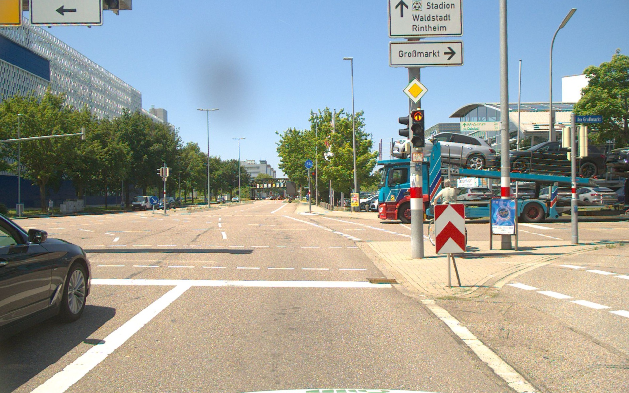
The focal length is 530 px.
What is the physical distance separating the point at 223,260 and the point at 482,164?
631 inches

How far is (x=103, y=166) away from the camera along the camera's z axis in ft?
231

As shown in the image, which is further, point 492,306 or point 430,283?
point 430,283

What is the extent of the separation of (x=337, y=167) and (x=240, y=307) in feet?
116

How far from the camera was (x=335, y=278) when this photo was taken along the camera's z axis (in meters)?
9.31

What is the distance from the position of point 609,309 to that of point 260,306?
4.63 m

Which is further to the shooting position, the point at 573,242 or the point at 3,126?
the point at 3,126

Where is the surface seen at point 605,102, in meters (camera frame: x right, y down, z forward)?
(13.83, -4.20, 25.55)

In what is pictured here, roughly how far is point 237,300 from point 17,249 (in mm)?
3164

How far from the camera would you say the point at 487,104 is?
5898 cm

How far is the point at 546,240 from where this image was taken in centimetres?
1603

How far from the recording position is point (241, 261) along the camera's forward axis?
11.6m

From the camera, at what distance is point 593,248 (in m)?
13.7

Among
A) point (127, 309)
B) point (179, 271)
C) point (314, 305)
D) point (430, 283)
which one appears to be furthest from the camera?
point (179, 271)

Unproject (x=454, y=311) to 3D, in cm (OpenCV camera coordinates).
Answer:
(170, 142, 666)

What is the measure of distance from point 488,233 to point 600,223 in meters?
7.16

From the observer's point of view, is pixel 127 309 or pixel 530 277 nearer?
pixel 127 309

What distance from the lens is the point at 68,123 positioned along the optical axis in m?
59.9

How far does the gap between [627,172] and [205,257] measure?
21.6 metres

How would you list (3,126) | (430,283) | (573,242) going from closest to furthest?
(430,283) < (573,242) < (3,126)

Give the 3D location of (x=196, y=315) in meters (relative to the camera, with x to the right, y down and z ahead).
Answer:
(-1.56, 1.47, 6.66)

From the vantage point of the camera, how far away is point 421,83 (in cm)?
1205

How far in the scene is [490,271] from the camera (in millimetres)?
10019
